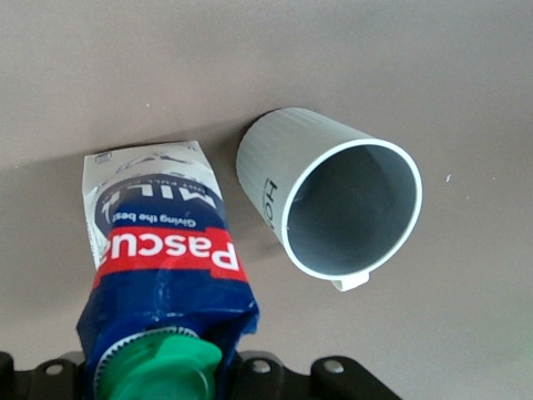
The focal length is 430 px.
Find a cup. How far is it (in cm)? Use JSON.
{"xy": [335, 191], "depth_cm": 30.8}
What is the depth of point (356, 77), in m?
0.302
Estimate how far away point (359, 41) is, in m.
0.294
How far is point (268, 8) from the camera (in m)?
0.273
